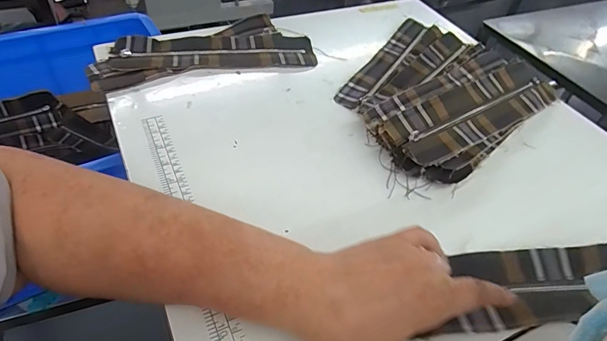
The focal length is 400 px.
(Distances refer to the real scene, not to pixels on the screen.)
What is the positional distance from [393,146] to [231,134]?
174 millimetres

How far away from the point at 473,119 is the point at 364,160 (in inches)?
5.28

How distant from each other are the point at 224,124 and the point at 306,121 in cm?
9.1

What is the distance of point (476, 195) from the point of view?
1.297 ft

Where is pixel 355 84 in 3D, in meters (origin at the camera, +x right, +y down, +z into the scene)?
(0.065, -0.109, 0.508)

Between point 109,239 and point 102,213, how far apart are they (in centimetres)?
1.8

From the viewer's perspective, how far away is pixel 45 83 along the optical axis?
687mm

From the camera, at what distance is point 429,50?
0.552 metres

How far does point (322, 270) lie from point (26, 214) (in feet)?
0.620

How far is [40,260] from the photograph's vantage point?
24.9 cm

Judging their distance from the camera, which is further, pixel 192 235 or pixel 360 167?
pixel 360 167

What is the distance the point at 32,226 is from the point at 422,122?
13.90 inches

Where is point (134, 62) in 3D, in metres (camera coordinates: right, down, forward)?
(-0.207, -0.132, 0.489)

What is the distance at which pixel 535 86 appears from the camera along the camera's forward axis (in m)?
0.518

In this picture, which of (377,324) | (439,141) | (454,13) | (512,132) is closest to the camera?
(377,324)

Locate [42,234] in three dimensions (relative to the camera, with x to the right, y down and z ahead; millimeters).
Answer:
(-162, 39, 243)

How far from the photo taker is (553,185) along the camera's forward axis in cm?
44.6

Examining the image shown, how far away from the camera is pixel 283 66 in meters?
0.525

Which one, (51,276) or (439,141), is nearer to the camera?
(51,276)

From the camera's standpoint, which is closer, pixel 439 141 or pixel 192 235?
pixel 192 235

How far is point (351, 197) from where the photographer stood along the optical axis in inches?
15.32

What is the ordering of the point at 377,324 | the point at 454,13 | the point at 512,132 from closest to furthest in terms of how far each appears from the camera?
the point at 377,324 < the point at 512,132 < the point at 454,13

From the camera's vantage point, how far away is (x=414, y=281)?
10.13 inches
